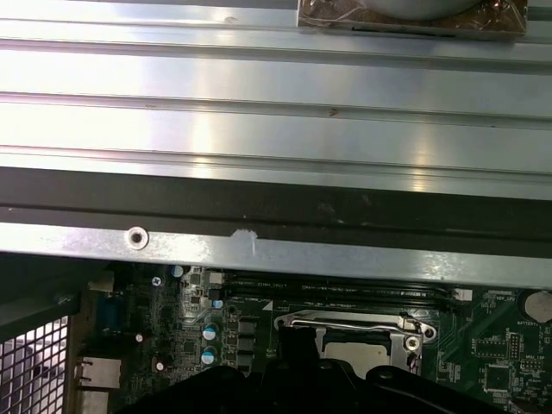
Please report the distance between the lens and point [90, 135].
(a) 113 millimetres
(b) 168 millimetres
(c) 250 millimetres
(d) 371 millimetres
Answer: c
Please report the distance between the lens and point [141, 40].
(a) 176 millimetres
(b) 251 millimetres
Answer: b
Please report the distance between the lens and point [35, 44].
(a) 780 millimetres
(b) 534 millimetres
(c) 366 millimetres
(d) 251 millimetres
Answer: d
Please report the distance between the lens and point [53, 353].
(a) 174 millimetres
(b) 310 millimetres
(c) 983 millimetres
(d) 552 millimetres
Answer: a
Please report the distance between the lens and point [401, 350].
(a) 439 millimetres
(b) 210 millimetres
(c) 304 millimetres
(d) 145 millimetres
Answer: b
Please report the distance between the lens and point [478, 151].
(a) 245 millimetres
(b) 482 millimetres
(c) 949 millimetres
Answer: a
